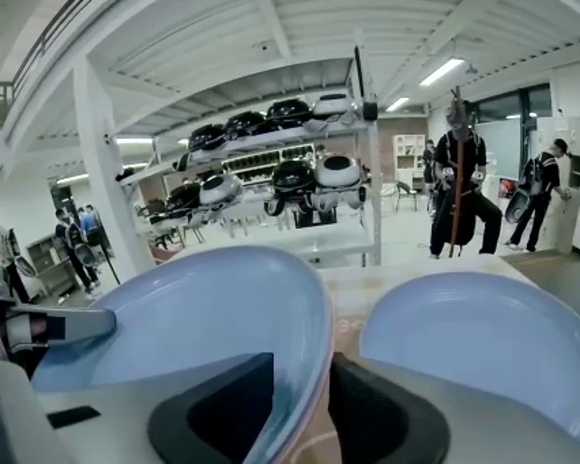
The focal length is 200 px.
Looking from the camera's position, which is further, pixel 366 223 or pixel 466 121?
pixel 366 223

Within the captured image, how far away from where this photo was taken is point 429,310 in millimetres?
198

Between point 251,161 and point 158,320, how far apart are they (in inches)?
257.82

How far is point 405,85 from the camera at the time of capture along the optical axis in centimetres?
327.9

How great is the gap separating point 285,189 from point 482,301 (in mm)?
1207

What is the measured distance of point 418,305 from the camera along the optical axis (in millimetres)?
206

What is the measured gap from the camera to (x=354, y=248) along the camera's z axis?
1.322 m

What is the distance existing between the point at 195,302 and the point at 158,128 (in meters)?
2.178

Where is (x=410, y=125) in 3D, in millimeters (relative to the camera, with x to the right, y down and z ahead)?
(3184, -2946, 4807)

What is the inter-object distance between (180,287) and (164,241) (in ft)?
11.148

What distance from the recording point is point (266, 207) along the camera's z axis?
1.291 m

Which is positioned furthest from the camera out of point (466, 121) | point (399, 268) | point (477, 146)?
point (477, 146)

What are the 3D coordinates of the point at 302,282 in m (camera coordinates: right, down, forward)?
(0.009, 0.035, 0.139)

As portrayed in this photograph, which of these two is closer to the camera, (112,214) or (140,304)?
(140,304)

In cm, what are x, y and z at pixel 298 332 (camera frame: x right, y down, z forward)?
(0.5, 6.4, 12.2)

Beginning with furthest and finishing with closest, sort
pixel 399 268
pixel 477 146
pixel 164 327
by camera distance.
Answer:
1. pixel 477 146
2. pixel 399 268
3. pixel 164 327

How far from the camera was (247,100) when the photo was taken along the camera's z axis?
5.267 ft

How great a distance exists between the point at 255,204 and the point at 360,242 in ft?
2.465

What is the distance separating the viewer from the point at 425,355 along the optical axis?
0.157 meters

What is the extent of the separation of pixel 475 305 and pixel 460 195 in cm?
153.7

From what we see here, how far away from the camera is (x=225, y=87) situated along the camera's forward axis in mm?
1235

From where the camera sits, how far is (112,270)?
2.453 m

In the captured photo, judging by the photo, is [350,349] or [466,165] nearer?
[350,349]
